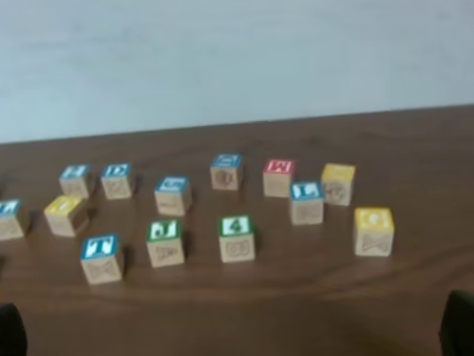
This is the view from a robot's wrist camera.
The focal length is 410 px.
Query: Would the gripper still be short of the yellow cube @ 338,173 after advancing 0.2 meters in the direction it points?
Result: Yes
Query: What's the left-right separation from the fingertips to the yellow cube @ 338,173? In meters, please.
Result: The left/right gap between the gripper fingers and the yellow cube @ 338,173 measures 0.117 meters right.
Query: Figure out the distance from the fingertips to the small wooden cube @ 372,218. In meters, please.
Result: Measured at the fingertips, my distance to the small wooden cube @ 372,218 is 0.295 meters.
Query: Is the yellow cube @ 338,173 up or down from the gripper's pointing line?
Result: In gripper coordinates, pointing straight at the yellow cube @ 338,173 requires the gripper to move down.
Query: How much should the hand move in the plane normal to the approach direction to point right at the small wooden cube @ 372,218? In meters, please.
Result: Aligning the claw with the small wooden cube @ 372,218 in the gripper frame takes 0.129 meters right and 0.103 meters down.
